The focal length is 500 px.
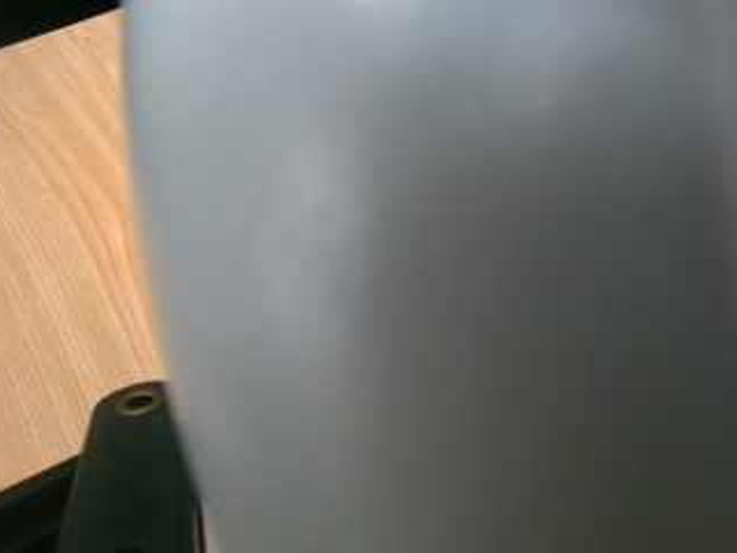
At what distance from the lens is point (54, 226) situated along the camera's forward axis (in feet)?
0.938

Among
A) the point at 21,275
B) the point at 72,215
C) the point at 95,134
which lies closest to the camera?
the point at 21,275

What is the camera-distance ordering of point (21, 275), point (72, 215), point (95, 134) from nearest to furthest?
point (21, 275) < point (72, 215) < point (95, 134)

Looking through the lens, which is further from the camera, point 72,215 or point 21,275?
point 72,215

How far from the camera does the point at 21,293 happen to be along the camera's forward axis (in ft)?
0.850

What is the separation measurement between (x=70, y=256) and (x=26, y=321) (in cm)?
4.1

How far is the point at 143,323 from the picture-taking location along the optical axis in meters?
0.247

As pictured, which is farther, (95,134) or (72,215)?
(95,134)

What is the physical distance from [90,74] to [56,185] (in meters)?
0.118

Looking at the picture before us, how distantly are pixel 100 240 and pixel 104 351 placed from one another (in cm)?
7.2

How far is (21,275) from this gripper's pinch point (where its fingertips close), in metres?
0.248

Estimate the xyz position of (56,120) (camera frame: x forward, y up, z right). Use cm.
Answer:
(34.3, 10.6, -21.1)

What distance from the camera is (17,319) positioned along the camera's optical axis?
25.0cm

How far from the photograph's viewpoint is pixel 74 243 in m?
0.278

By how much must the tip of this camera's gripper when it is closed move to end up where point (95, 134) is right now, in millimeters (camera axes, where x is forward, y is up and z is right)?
(220, 100, -191)

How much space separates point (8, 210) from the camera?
0.964 feet

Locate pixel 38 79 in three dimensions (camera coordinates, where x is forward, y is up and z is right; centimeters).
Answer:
(37.3, 14.5, -24.3)

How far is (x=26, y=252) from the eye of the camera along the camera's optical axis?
0.275 meters

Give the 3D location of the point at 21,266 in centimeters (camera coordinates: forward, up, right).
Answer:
(27.0, 0.6, -18.4)

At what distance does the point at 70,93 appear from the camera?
0.361 m

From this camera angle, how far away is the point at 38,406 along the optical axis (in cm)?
22.3

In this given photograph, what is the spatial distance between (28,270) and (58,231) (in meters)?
0.028

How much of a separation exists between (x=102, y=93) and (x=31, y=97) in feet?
0.167

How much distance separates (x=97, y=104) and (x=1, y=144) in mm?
64
